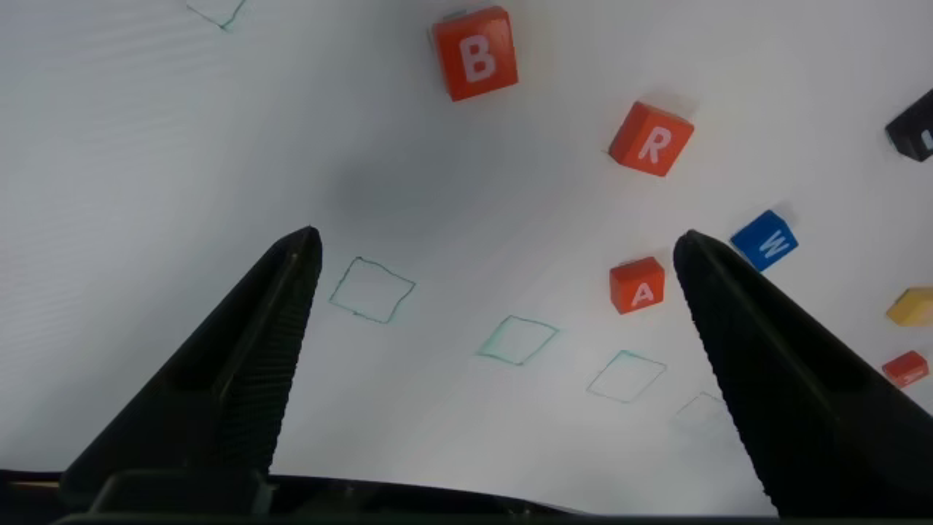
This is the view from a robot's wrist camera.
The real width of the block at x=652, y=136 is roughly 1.3 inches.
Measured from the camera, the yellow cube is 15.1 inches away.
